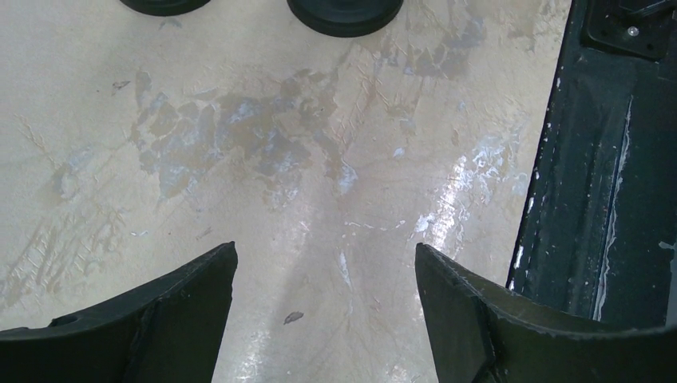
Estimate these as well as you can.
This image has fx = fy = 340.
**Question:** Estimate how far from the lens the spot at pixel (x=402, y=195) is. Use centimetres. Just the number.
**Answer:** 27.0

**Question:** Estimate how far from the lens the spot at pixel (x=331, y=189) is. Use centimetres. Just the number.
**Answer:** 27.0

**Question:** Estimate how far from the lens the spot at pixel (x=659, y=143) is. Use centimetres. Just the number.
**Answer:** 27.9

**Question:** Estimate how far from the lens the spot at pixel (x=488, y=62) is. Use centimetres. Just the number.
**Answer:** 30.2

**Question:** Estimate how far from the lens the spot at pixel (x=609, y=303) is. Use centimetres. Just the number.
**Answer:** 24.8

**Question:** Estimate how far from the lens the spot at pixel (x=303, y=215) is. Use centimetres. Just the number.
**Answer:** 26.4

